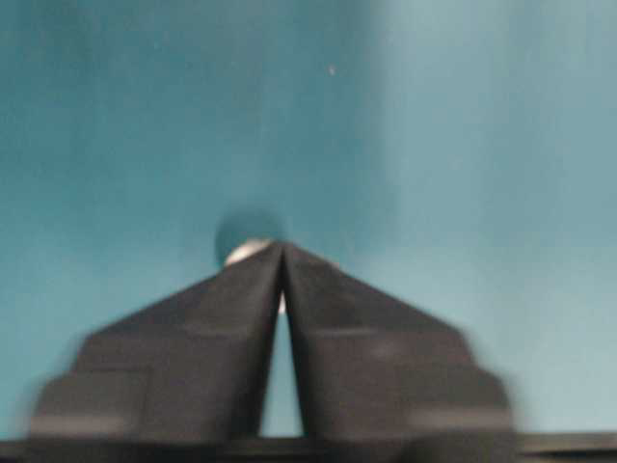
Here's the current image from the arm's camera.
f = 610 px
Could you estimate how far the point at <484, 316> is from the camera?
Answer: around 18.2 cm
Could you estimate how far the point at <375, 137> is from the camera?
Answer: around 17.6 cm
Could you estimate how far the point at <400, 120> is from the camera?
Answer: around 17.6 cm
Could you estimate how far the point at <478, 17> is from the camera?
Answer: around 17.4 cm
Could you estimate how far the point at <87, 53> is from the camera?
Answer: around 17.0 cm
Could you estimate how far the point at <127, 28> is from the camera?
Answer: around 17.0 cm
